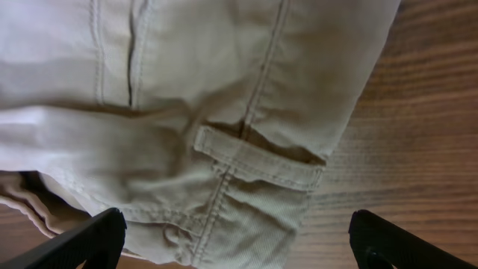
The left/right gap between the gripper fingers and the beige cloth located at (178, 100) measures 1.0 in left.
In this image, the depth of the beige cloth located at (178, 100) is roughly 4.1 in.
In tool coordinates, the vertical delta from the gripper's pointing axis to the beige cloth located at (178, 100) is 1.6 in up.
